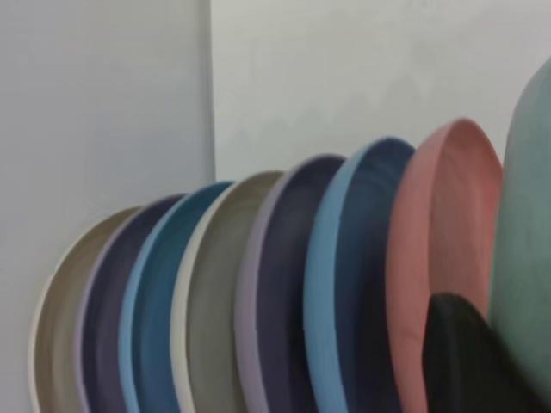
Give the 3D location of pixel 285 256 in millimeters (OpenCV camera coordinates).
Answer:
(2, 22, 257)

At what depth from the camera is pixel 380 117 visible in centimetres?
42.9

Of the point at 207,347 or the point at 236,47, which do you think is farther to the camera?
the point at 236,47

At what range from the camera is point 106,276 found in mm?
309

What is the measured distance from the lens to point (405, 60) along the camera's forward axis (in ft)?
1.391

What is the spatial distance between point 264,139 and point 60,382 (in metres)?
0.264

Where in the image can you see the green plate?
[528,258]

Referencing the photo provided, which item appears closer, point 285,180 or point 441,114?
point 285,180

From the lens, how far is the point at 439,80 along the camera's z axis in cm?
40.8

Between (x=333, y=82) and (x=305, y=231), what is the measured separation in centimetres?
21.9

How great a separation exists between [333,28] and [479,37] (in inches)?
4.89

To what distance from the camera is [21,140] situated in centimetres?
36.1

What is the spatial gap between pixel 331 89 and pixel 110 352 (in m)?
0.279

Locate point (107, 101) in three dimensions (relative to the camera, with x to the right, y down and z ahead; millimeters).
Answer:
(-139, -89, 424)

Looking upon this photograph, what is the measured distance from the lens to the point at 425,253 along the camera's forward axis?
18.9 centimetres

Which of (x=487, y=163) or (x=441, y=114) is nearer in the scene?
(x=487, y=163)

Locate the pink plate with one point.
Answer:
(447, 258)

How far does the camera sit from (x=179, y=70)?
49.5cm

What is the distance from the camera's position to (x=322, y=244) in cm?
21.7
